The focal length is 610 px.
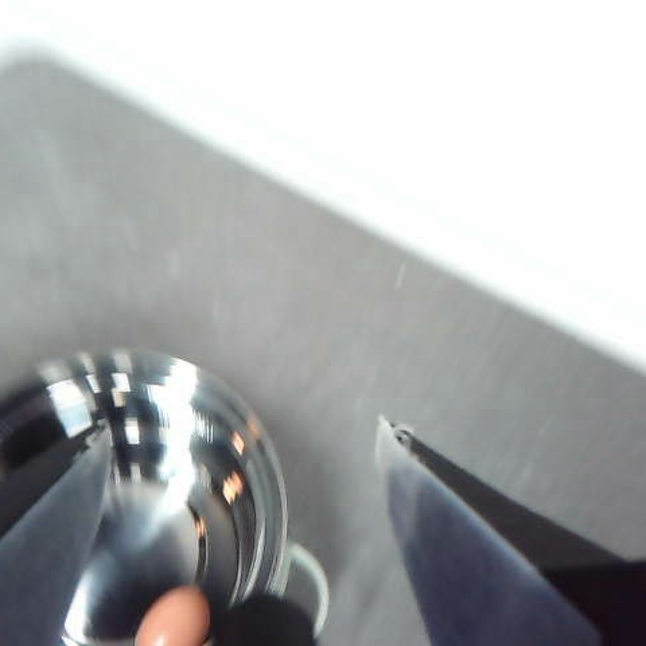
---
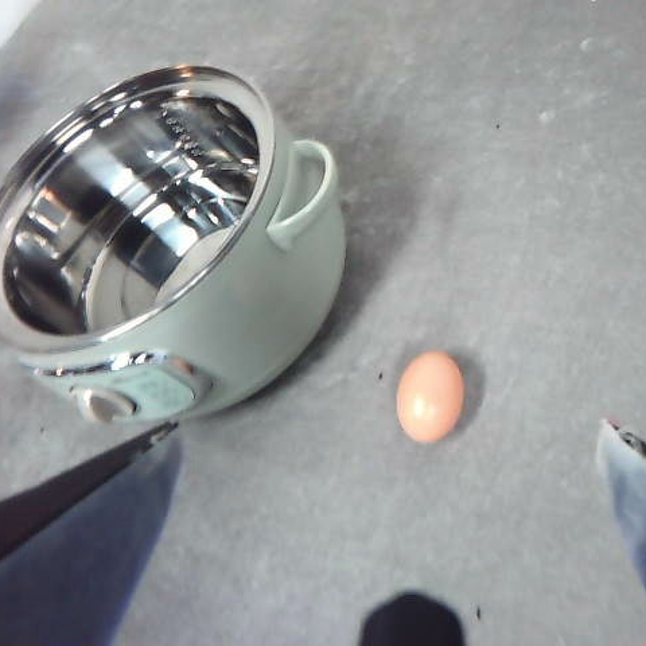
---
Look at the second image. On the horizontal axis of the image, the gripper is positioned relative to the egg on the left.
